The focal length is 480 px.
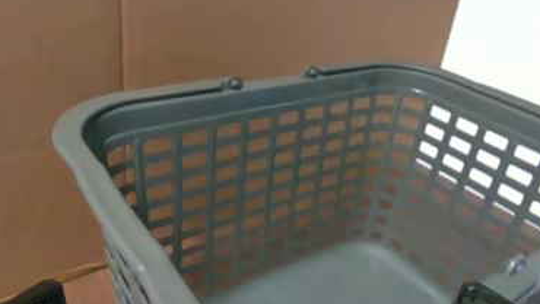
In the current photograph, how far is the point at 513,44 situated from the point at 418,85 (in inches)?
12.90

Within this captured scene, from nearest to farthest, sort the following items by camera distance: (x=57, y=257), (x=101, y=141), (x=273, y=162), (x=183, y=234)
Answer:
(x=101, y=141) < (x=183, y=234) < (x=273, y=162) < (x=57, y=257)

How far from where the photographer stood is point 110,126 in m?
0.366

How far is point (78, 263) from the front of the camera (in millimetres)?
561

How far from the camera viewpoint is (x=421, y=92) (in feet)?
1.802

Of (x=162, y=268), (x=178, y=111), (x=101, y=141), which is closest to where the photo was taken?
(x=162, y=268)

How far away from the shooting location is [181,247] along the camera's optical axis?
46.2 cm

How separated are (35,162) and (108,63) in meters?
0.125

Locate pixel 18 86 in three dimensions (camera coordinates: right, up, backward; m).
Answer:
(-0.235, 0.060, -0.432)

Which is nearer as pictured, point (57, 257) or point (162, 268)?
point (162, 268)

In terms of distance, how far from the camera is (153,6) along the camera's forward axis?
0.480 meters

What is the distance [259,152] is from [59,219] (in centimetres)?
23.8

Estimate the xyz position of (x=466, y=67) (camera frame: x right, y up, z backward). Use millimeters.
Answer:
(343, 147, -836)

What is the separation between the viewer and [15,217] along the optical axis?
0.485 m

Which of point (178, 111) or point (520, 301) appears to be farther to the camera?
point (178, 111)

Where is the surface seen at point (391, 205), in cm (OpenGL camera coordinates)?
(15.4, -6.7, -60.9)

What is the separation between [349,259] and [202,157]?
0.277 meters

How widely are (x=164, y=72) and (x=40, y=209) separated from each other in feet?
0.650

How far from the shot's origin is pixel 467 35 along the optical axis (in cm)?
82.4

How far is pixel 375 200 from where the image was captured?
61.3cm

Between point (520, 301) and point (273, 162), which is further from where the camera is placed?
point (273, 162)

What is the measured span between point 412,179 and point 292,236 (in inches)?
6.30

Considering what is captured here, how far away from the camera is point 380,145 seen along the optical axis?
580mm
